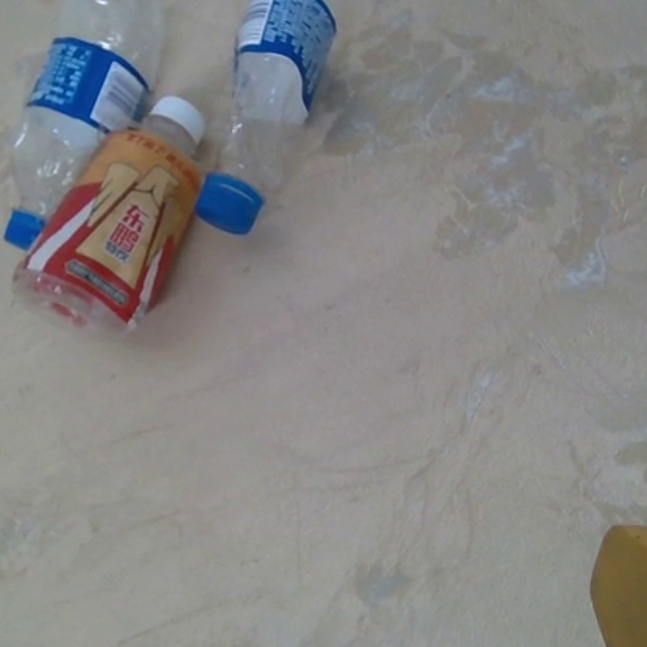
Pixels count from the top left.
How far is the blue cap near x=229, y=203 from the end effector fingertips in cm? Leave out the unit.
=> 21.8
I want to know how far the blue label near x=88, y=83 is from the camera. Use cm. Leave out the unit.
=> 32.0
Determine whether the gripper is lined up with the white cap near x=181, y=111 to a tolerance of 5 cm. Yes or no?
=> no
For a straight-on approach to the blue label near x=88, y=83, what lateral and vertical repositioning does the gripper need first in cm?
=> 10.6 to the left and 4.5 up
